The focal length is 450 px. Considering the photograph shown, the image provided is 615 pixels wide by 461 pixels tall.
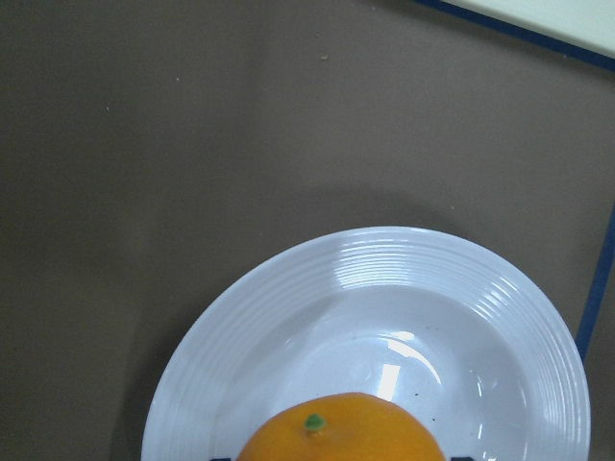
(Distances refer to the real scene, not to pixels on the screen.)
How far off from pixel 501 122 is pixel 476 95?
0.021 m

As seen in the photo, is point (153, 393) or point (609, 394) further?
point (609, 394)

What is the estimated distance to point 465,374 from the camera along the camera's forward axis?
244 millimetres

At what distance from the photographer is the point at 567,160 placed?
254mm

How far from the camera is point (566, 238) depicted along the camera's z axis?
10.19 inches

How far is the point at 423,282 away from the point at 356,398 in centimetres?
8.0

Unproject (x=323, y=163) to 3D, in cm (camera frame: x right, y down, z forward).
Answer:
(0.8, -3.6, 23.4)

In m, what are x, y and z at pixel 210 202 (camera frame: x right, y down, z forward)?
(-0.049, -0.015, 0.227)

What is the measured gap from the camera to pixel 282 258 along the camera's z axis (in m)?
0.196

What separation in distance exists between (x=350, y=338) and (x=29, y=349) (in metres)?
0.161

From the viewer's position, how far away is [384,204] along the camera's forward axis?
0.241 m

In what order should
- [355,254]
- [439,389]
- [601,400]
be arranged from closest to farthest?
[355,254], [439,389], [601,400]

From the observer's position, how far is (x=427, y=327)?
0.235 m

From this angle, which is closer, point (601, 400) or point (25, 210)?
point (25, 210)

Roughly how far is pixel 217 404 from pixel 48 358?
0.297 ft

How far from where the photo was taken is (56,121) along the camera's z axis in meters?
0.212

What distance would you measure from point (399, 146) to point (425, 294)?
0.261ft

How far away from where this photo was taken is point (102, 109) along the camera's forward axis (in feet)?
0.706

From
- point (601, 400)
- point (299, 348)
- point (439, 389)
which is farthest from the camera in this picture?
point (601, 400)

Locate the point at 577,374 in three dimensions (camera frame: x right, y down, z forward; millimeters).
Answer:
(138, 73, 228)

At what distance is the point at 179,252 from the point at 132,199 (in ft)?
0.114

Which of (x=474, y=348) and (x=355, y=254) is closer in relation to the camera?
(x=355, y=254)

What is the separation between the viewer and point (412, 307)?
0.226 meters
